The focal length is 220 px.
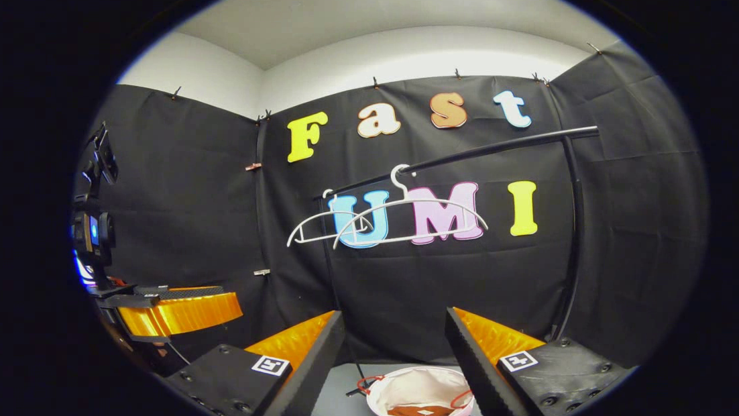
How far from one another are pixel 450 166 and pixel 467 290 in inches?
26.95

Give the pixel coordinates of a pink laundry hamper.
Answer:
[420, 400]

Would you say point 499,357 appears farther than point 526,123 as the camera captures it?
No

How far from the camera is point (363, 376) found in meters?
0.781

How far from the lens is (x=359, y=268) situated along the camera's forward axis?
1.038 metres

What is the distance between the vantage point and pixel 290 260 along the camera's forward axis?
3.749 feet

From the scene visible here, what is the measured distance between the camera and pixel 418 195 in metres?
0.977

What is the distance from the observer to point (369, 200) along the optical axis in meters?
1.031

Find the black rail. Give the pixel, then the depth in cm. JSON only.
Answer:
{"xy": [495, 147], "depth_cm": 30.9}

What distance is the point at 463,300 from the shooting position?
2.913 feet

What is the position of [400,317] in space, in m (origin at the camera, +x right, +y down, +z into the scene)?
(0.146, 0.644, 0.969)

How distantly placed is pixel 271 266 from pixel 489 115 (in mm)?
1544

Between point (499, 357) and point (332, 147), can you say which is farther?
point (332, 147)

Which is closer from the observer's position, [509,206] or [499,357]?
[499,357]

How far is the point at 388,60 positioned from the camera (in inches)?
51.85

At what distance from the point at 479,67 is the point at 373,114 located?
84.8 cm

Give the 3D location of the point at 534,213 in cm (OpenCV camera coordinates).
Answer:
(79.9, 2.4, 81.7)

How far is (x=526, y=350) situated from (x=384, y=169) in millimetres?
1012

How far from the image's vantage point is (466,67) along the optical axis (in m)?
0.997
